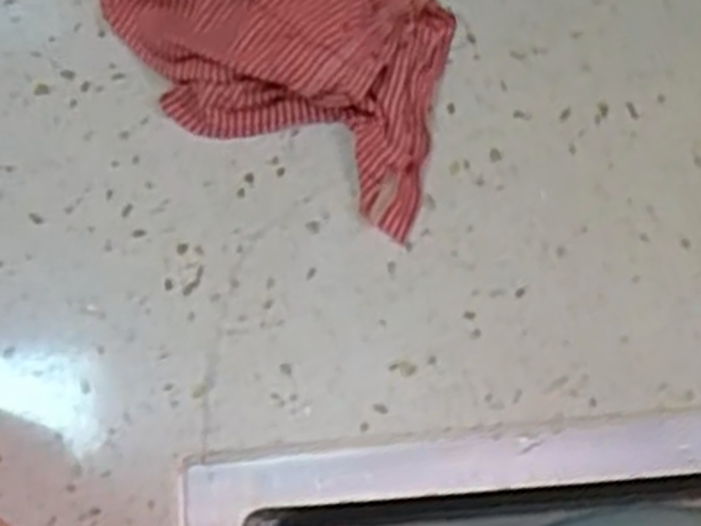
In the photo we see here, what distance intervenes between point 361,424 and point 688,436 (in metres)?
0.147

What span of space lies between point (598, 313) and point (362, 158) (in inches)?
5.16

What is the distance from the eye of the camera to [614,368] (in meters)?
0.501

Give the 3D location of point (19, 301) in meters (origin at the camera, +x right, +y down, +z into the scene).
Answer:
(-0.154, 0.018, 0.503)

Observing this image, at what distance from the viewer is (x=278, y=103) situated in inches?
20.06

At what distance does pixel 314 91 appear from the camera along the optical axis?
1.621 feet

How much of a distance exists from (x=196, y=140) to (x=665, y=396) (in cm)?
24.8

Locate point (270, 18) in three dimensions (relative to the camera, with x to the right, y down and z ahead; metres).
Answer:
(-0.037, -0.114, 0.497)

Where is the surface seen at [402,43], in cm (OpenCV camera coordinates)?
(2.5, -10.7, 51.8)

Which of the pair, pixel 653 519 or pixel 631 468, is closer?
pixel 631 468

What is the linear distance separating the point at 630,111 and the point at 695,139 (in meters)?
0.034

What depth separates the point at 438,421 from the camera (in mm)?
497

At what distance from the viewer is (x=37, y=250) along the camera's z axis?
50.7cm

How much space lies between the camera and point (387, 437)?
1.627 ft

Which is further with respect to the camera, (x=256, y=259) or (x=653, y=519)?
(x=653, y=519)

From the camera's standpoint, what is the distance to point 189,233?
1.661 feet

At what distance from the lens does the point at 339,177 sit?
51.1 cm

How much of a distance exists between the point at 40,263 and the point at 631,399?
280 mm

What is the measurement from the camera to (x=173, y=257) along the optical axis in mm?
506

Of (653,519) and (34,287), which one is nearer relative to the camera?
(34,287)

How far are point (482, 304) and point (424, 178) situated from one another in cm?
6.5
